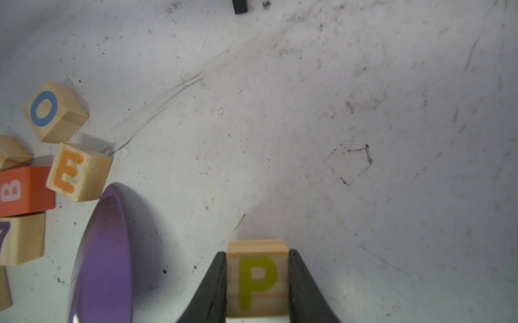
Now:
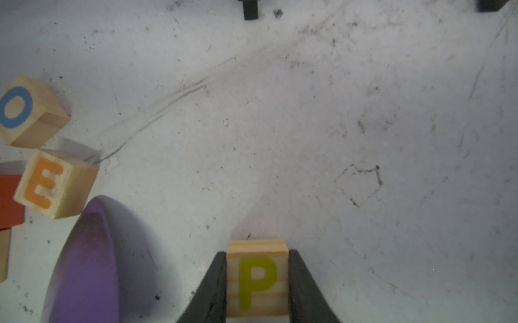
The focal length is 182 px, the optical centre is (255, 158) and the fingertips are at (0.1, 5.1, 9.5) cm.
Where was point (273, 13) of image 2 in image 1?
[261, 5]
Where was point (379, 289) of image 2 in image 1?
[370, 264]
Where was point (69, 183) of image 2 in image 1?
[88, 170]
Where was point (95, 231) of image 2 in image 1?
[111, 211]
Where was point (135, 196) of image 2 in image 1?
[143, 182]
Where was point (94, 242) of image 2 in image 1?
[109, 220]
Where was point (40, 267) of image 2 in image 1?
[69, 245]
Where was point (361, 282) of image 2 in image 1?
[352, 258]
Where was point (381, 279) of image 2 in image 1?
[372, 255]
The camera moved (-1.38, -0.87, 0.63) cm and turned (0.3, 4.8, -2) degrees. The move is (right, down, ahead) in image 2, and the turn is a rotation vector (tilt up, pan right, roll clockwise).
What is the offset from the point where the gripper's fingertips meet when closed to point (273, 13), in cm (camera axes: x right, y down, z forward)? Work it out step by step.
Match in image 1: (261, 5)
Lens distortion: small
Corrected for the turn = (261, 5) rotated by (-0.3, -4.8, 2) degrees = (251, 7)
Shift in x = 251 - 273 = -22 px
Pixels from centre = 251 - 255 = -4 px
Depth = (focal length * move right - pixels from centre * move ahead) / shift = (182 * (-1.38) - (-4) * 0.63) / (-22) = (-251.16 - (-2.52)) / (-22) = -248.64 / (-22) = 11.3 cm
Right of the camera ~ 1.1 cm
Down from the camera ~ -8.4 cm
Offset = (right, down, depth) - fingertips = (1.1, -8.4, 11.3) - (0.1, 5.1, 9.5) = (1.0, -13.5, 1.8) cm
Would closing now pinch that exact spot? no
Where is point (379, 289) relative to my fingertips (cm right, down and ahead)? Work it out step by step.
Match in image 1: (370, 264)
Lens distortion: small
Corrected for the turn = (370, 264) rotated by (-0.3, -4.8, 2) degrees = (346, 264)
Shift in x = 346 - 379 = -33 px
Pixels from centre = 346 - 255 = 91 px
Depth = (focal length * move right - pixels from centre * move ahead) / shift = (182 * (-1.38) - 91 * 0.63) / (-33) = (-251.16 - 57.33) / (-33) = -308.49 / (-33) = 9.3 cm
Right of the camera ~ 6.4 cm
Down from the camera ~ 6.3 cm
Offset = (right, down, depth) - fingertips = (6.4, 6.3, 9.3) - (0.1, 5.1, 9.5) = (6.3, 1.2, -0.2) cm
Would closing now pinch that exact spot? no
